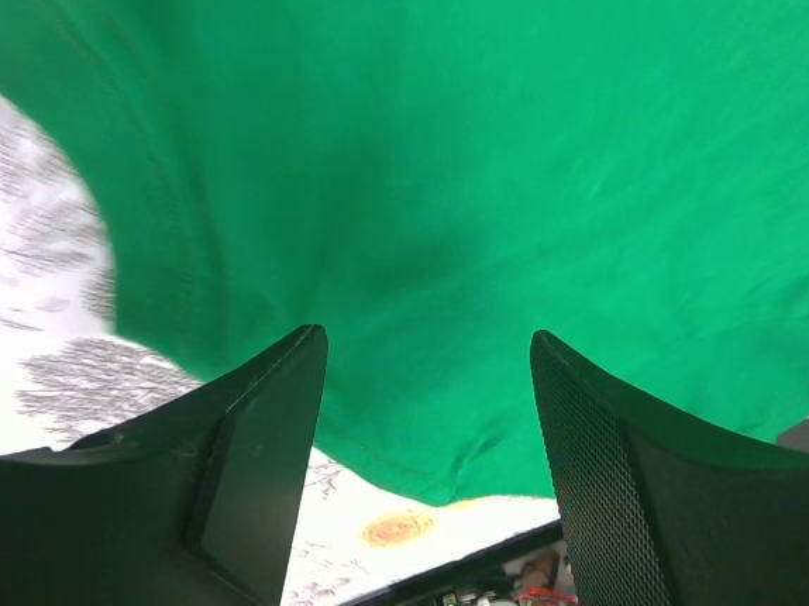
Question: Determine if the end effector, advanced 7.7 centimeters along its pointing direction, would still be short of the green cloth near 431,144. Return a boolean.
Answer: False

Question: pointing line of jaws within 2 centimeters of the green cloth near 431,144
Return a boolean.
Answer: False

